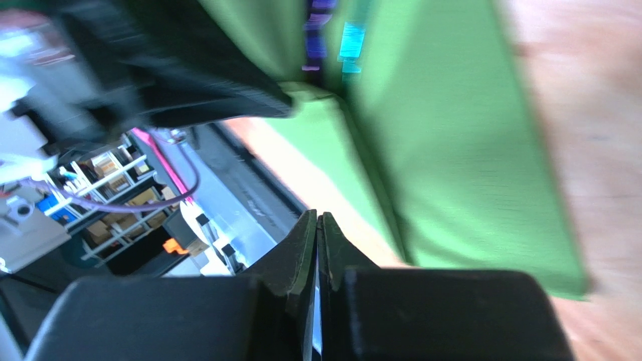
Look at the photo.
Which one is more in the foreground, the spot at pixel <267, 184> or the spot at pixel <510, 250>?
the spot at pixel <510, 250>
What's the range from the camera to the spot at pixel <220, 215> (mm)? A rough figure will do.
666mm
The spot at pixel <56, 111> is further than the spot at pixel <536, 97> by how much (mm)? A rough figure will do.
24mm
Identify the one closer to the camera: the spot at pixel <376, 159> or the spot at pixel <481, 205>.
the spot at pixel <481, 205>
